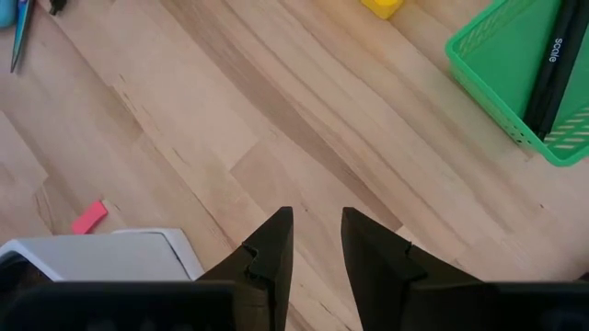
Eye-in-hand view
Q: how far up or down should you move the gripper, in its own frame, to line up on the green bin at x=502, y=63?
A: You'd move 4.9 centimeters up.
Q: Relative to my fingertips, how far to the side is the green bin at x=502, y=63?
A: Maybe 16.4 centimeters right.
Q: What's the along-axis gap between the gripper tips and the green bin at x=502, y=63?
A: Around 16.5 centimeters forward.
